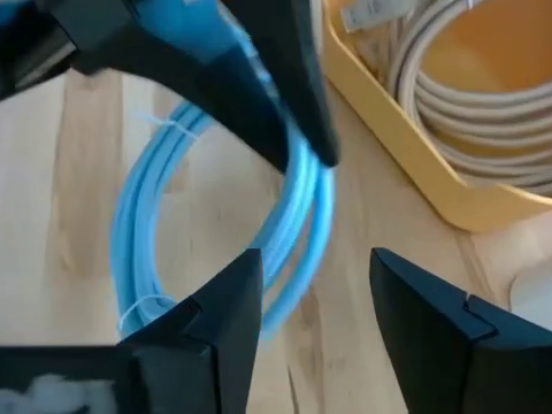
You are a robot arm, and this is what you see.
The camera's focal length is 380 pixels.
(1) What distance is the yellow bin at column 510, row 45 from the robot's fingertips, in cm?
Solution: 24.5
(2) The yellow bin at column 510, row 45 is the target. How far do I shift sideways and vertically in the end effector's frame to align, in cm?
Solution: right 14.4, then up 6.9
